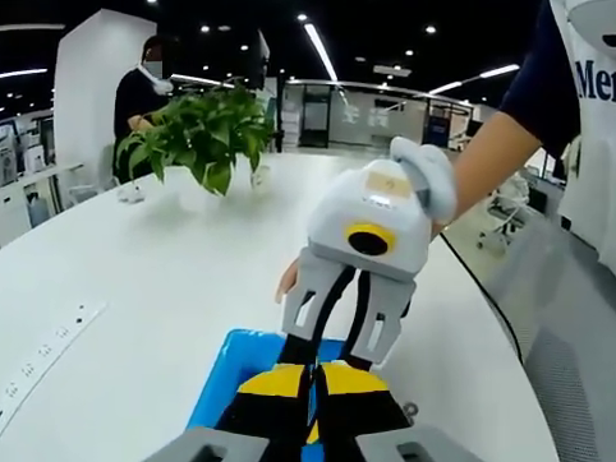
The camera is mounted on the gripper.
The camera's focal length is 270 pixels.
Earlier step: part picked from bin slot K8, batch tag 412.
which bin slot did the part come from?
slot K8
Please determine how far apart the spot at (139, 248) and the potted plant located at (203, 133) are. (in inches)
Approximately 10.9 inches.
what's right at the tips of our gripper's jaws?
black fingertips of another, white gripper
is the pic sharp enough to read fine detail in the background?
No, the image is soft and the background detail is blurry.
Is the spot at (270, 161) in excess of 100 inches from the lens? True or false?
False.
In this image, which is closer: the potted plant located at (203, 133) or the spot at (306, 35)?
The potted plant located at (203, 133).
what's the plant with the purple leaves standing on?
leaves are green, it's on the white table
